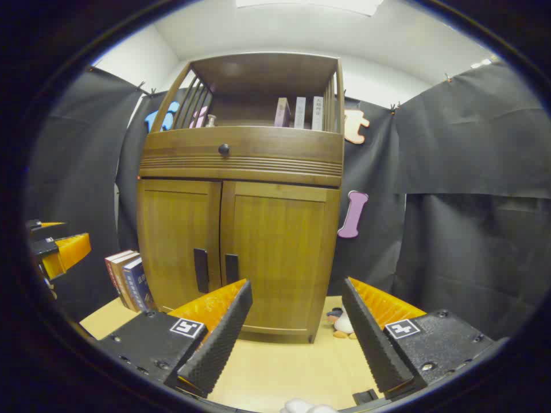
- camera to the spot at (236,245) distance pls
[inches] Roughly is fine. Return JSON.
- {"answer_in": 17}
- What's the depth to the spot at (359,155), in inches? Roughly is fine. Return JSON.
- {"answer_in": 39}
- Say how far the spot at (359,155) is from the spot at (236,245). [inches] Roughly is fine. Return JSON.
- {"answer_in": 37}
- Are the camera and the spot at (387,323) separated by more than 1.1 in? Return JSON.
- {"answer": true}
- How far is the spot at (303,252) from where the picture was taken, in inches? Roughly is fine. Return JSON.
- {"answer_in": 17}
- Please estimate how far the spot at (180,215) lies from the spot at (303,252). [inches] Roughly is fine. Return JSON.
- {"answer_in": 13}
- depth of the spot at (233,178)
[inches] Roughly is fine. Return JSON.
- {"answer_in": 17}
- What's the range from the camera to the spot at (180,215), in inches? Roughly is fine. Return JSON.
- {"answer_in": 17}
